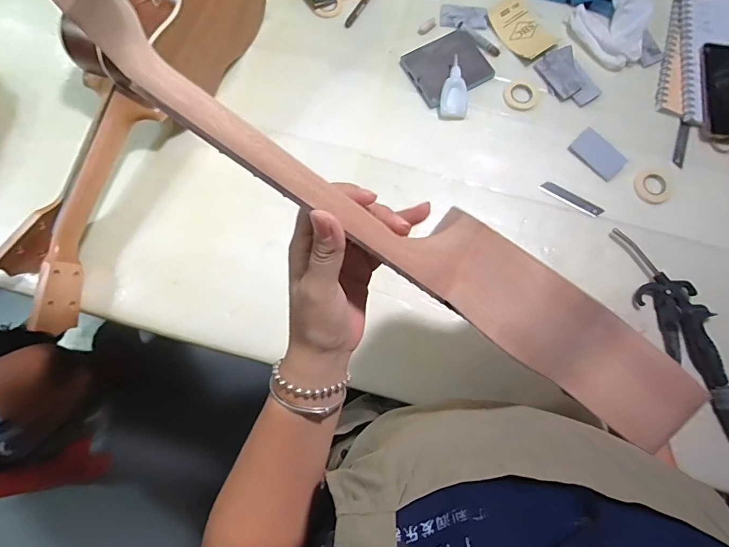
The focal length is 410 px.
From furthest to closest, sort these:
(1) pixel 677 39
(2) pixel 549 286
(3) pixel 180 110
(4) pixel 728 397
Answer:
(1) pixel 677 39 → (4) pixel 728 397 → (2) pixel 549 286 → (3) pixel 180 110

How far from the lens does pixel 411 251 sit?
0.276 meters

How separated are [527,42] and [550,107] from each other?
0.129m

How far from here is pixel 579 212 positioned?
0.576 metres

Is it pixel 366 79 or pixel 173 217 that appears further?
pixel 366 79

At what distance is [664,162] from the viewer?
557 millimetres

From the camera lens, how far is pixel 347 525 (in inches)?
8.12

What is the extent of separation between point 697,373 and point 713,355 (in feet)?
0.103

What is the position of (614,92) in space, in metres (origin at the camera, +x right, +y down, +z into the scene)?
(0.382, -0.277, 0.595)

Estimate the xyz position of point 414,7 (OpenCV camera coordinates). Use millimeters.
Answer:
(84, -437, 664)

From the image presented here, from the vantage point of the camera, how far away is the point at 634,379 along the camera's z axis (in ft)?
0.974

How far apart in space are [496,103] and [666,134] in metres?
0.252

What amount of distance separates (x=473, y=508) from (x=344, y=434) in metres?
0.303

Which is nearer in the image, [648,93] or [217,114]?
[217,114]

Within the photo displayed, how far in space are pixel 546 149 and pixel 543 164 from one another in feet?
0.079

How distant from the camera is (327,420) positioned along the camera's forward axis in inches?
11.92

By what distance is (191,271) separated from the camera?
1.893 ft

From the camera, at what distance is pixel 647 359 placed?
0.960 feet

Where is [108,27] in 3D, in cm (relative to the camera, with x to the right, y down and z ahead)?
(-10.0, -9.7, 17.0)

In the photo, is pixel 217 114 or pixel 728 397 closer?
pixel 217 114

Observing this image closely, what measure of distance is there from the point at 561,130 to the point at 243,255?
503 mm

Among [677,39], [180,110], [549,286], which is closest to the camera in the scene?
[180,110]

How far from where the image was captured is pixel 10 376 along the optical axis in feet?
2.507
